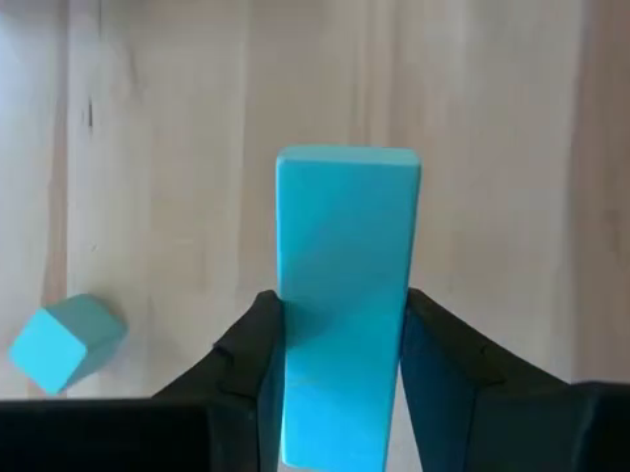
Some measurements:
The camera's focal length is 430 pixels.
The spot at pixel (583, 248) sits 18 cm from the camera.
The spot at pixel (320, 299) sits 10 cm from the camera.
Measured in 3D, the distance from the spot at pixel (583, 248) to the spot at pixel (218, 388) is 17 cm.
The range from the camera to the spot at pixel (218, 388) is 6 cm.
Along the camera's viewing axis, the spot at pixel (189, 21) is 19 cm out.
